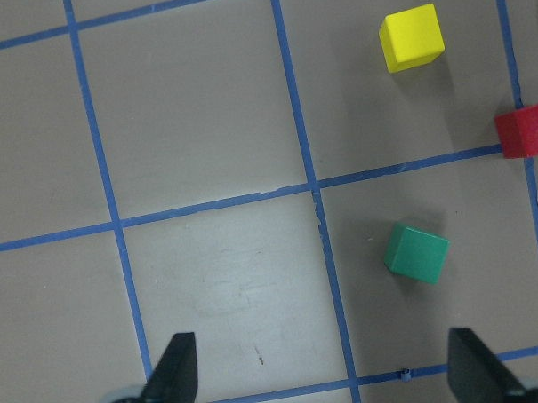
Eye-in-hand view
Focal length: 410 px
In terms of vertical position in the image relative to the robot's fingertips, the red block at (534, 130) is further up.
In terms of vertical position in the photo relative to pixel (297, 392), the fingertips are further up.
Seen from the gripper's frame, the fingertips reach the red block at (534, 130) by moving 9 inches to the right, 4 inches up and 10 inches forward.
